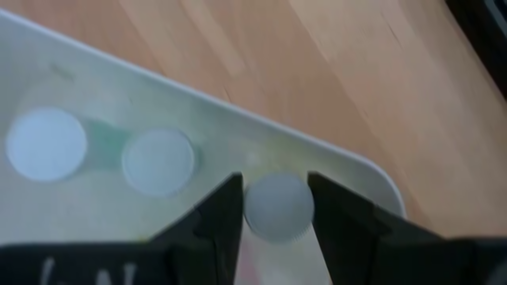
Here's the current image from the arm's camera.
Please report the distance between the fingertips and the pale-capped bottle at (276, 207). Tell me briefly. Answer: 0.7 inches away.
